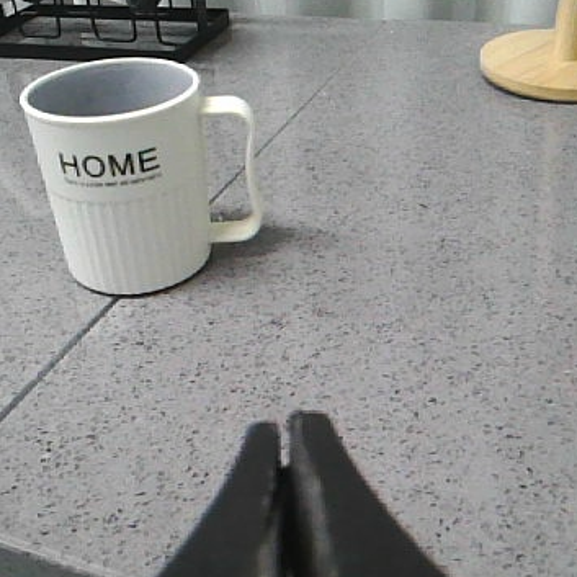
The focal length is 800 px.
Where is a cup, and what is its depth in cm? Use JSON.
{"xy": [113, 123], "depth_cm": 33.8}
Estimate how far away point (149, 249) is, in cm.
37.7
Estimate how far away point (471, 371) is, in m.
0.328
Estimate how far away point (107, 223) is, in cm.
36.6
